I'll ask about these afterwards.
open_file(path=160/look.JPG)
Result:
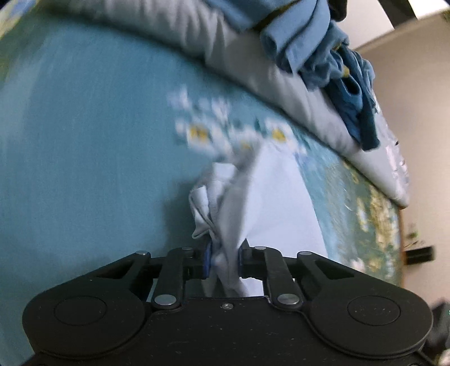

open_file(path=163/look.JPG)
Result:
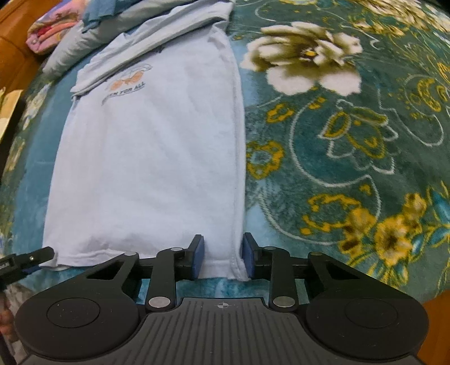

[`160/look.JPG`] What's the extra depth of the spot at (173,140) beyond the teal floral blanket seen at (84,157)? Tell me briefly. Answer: About 2.3 inches further away.
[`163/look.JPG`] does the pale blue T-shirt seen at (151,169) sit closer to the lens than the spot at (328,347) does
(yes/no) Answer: No
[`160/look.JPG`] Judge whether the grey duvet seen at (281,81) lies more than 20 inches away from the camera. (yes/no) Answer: No
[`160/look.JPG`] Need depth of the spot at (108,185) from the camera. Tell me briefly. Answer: 6.1 inches, roughly.
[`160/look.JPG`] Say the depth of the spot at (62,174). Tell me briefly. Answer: About 5.1 inches.
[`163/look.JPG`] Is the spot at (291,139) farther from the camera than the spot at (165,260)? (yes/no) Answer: Yes
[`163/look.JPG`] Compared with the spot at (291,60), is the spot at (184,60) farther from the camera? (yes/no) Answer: Yes
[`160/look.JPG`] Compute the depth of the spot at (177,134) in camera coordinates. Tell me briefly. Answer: Roughly 8.2 inches.
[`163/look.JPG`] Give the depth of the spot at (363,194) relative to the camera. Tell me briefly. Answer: Around 5.8 inches.
